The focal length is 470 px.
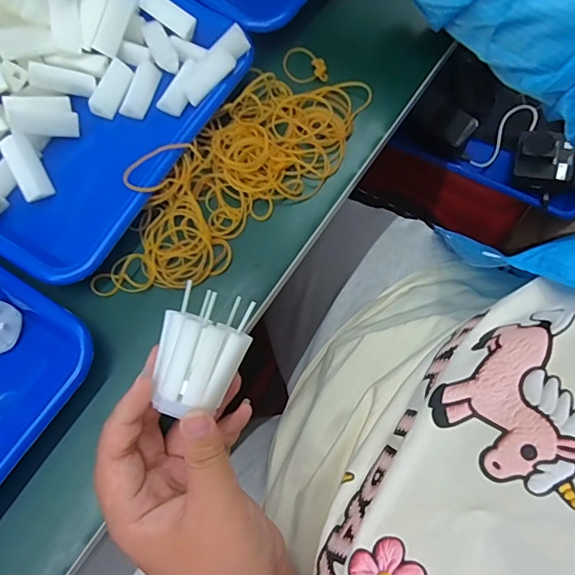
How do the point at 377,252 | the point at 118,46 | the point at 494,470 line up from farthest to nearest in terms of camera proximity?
the point at 377,252 → the point at 118,46 → the point at 494,470

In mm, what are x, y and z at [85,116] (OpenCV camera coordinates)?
(-159, -135, 375)

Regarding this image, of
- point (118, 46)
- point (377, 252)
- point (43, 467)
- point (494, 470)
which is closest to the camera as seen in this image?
point (494, 470)

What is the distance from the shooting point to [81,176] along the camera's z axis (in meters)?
0.37

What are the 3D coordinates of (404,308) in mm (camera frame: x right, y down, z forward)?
(112, 20, 445)

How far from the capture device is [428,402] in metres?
0.23

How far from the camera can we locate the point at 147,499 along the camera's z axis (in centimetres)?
25.0

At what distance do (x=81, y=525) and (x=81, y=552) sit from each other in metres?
0.02

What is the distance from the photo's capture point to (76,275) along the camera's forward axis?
32.1 centimetres

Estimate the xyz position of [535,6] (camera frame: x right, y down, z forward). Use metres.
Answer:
(0.167, -0.189, 0.319)

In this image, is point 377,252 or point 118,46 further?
point 377,252

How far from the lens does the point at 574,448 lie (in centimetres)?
19.9

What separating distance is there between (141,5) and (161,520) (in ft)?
1.25

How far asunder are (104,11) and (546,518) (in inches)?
17.27

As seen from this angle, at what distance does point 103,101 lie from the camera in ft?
1.22

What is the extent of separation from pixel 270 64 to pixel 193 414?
1.043ft

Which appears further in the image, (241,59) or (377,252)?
(377,252)

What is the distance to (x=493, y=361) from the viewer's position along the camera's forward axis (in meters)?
0.22

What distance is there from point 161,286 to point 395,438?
19.4cm

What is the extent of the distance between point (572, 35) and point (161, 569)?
1.377 ft

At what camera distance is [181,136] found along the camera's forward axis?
37.2 centimetres

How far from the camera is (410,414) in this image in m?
0.27

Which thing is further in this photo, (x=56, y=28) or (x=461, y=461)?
(x=56, y=28)
